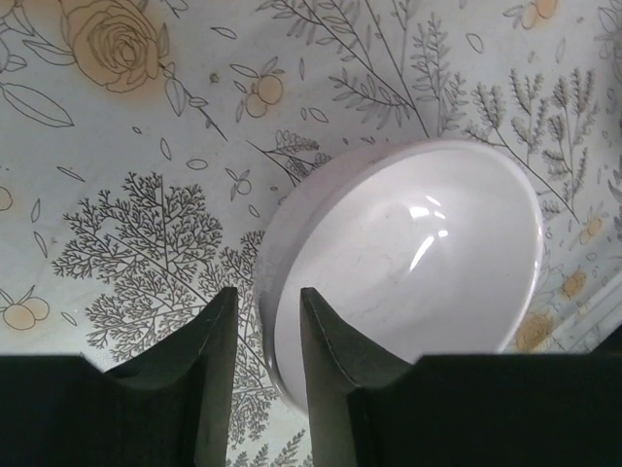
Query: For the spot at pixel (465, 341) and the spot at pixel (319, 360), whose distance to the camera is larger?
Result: The spot at pixel (465, 341), it's more distant.
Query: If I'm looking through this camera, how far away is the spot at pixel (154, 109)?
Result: Its depth is about 13.6 centimeters.
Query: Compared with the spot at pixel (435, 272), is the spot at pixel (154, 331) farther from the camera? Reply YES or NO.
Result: NO
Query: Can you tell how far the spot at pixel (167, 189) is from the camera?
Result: Maybe 14.7 centimeters.
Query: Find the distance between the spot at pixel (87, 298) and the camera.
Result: Around 14.8 centimeters.
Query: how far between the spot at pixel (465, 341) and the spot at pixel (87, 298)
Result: Close to 15.2 centimeters.
